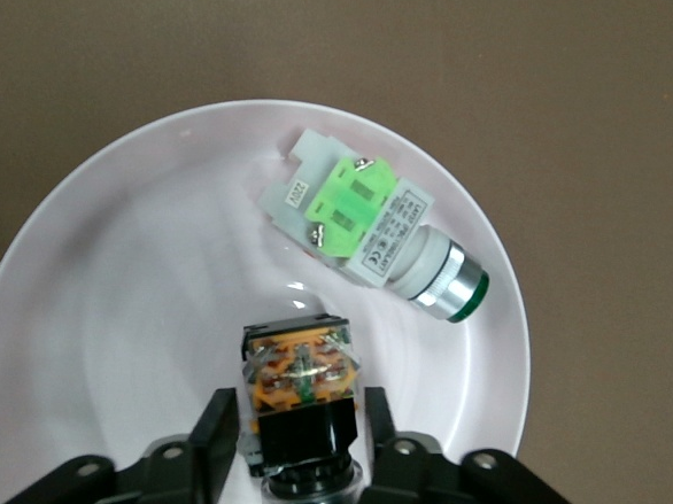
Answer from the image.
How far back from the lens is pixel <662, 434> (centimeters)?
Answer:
19.8 centimeters
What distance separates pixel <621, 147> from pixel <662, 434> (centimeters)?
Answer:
12.9 centimeters
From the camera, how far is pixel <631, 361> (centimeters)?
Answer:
19.6 centimeters
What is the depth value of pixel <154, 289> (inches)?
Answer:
5.9 inches
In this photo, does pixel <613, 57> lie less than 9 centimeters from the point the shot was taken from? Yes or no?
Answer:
no
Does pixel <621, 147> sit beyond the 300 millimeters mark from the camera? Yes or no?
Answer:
no
